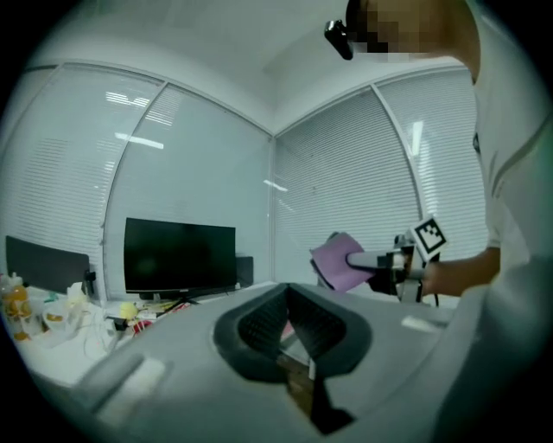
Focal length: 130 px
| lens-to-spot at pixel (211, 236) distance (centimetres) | 76.1 |
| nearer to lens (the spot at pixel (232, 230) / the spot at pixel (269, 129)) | spot at pixel (232, 230) |
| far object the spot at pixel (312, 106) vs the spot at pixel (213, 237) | spot at pixel (312, 106) |
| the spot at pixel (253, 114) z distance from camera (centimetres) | 131.1 |
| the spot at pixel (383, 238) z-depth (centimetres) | 69.5 |
